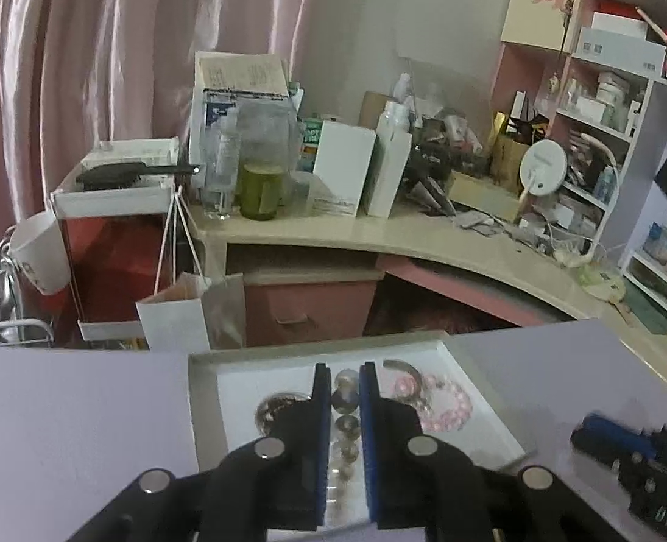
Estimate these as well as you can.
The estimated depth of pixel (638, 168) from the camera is 0.721 m.
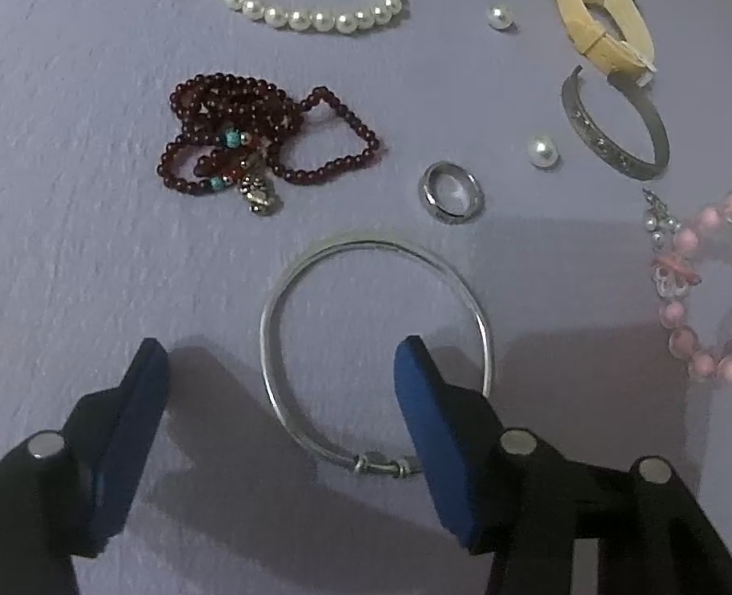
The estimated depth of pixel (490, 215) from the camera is 0.169 m.
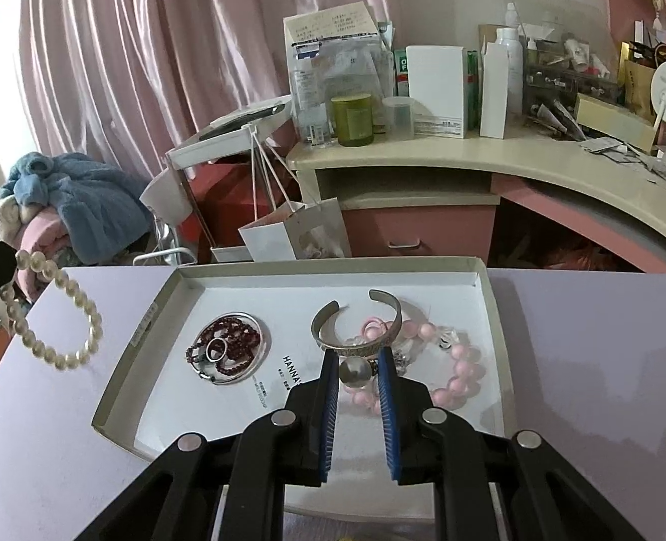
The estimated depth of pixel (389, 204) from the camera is 0.578 m.
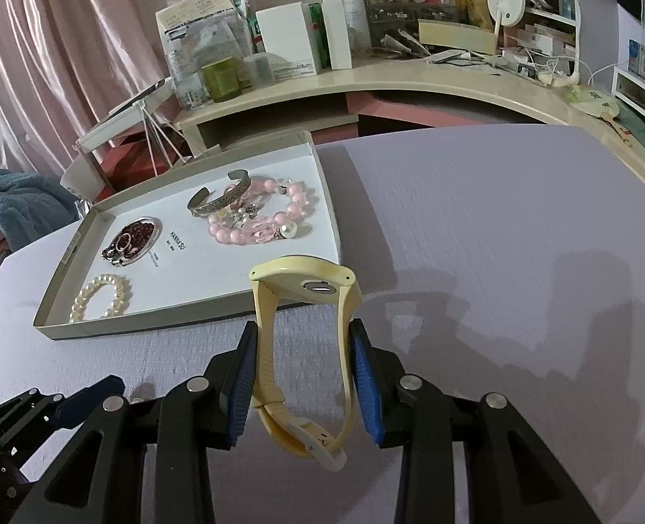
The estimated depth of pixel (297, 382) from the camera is 0.147 m.
